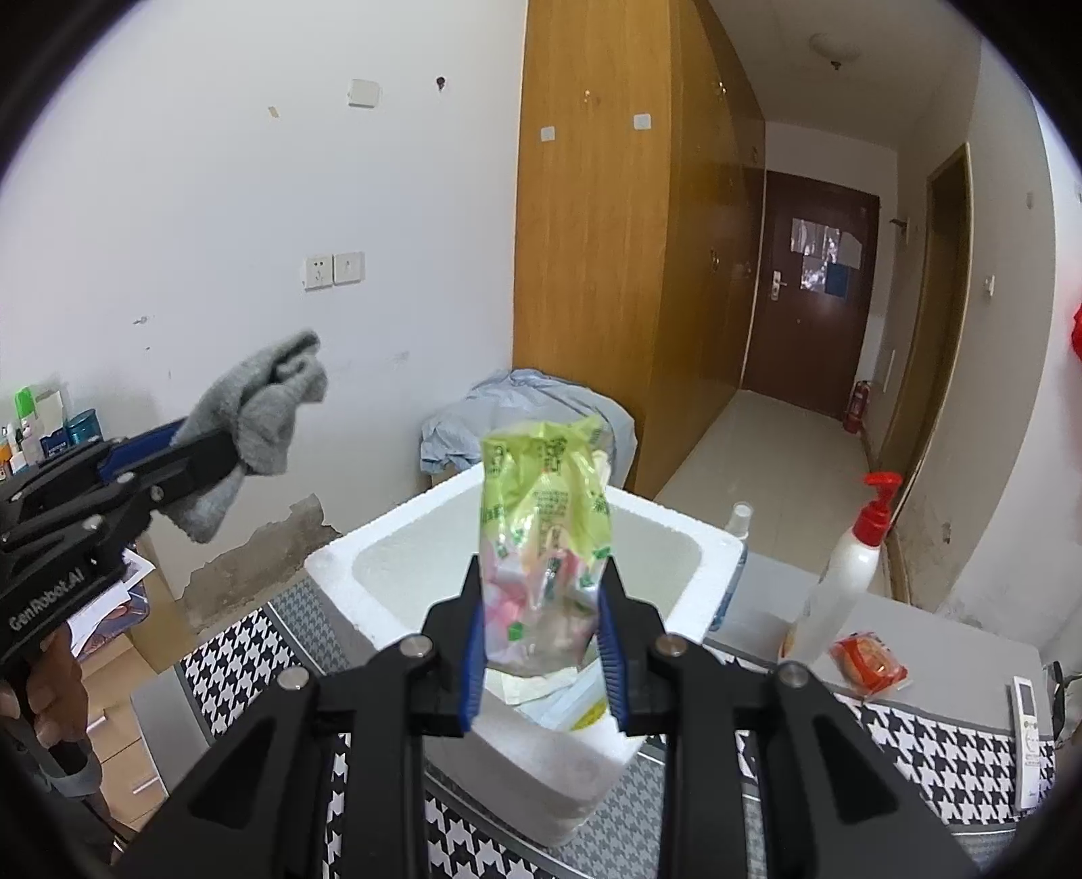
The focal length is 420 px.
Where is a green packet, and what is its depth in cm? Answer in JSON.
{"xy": [546, 526], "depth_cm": 10.7}
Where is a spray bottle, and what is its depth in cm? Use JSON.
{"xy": [854, 560], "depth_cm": 22.7}
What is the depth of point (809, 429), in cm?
270.0
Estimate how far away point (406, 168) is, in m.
0.920
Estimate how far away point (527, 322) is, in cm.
152.0
